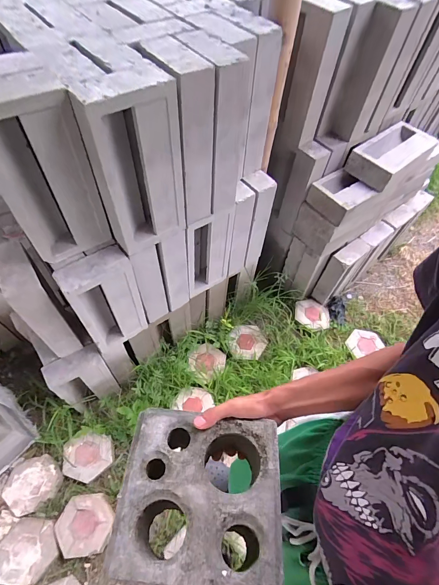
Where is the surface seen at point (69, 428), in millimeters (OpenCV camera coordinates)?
(-628, 580, 1222)

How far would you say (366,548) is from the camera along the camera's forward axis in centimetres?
26.6

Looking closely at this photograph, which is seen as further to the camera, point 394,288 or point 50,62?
point 394,288

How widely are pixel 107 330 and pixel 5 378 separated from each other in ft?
2.291

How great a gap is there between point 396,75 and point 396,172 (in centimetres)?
36.5

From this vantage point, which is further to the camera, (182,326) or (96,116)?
(182,326)

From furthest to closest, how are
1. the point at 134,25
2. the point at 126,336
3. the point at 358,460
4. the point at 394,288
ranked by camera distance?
the point at 394,288 → the point at 126,336 → the point at 134,25 → the point at 358,460

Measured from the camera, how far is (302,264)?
1.550 m

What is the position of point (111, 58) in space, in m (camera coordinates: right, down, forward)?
(-0.223, -0.470, 0.672)

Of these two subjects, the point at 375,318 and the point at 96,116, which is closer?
the point at 96,116

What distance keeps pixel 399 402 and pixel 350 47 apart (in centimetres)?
133.9

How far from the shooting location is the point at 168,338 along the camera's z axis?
4.476ft

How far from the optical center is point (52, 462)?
118.3 cm

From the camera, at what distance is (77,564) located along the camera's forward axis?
3.339 ft

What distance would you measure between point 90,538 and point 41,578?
18.5cm

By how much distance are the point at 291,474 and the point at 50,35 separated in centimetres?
102.2

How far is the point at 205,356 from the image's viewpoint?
1.512m

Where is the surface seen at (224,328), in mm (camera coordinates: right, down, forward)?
(26, 197, 1526)

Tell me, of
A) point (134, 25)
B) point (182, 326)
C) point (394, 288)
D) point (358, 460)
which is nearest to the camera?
point (358, 460)

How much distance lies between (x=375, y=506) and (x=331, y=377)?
0.183 metres

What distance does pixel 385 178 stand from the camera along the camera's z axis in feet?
4.280

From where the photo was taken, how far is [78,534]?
1056 millimetres

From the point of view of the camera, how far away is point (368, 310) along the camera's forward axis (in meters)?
1.778
